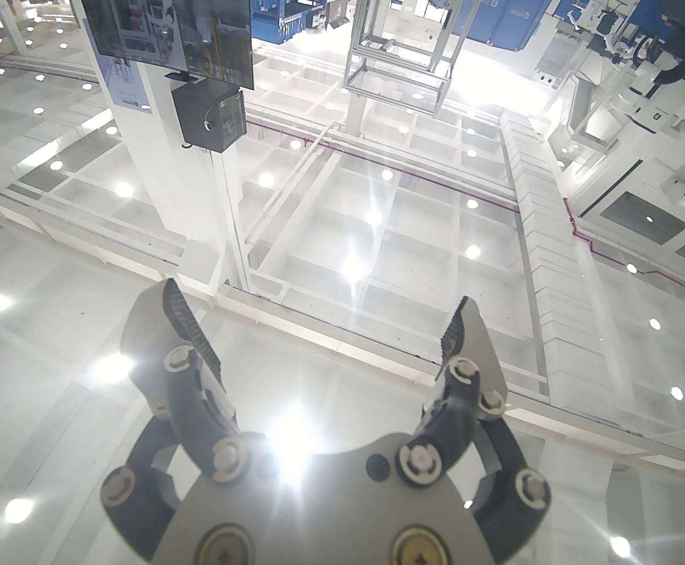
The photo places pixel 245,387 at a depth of two hundred ninety-four centimetres.
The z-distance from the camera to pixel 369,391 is three hundred five centimetres.
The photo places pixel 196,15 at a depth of one hundred one centimetres.
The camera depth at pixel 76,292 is three hundred five centimetres.
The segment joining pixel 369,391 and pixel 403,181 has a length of three hundred forty-eight centimetres.
